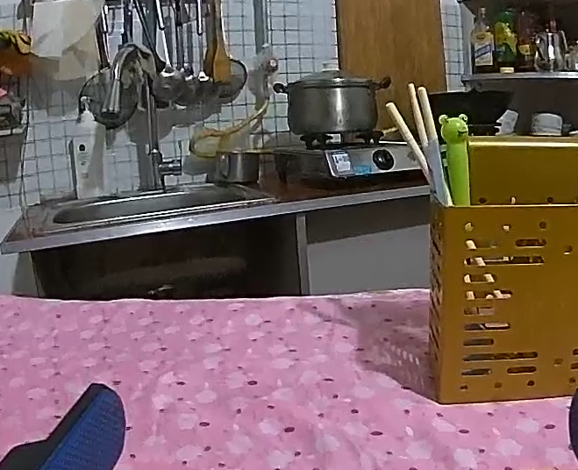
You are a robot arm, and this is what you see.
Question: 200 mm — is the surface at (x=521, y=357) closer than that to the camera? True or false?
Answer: False

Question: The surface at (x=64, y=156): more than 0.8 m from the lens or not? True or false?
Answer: True

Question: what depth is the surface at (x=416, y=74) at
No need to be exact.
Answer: Roughly 184 cm.

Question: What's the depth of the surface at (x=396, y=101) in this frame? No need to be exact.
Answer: Estimated at 182 cm.

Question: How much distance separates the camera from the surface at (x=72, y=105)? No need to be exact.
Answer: The camera is 147 cm from the surface at (x=72, y=105).

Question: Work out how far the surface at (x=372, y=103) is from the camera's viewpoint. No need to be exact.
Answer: It's roughly 142 cm from the lens.

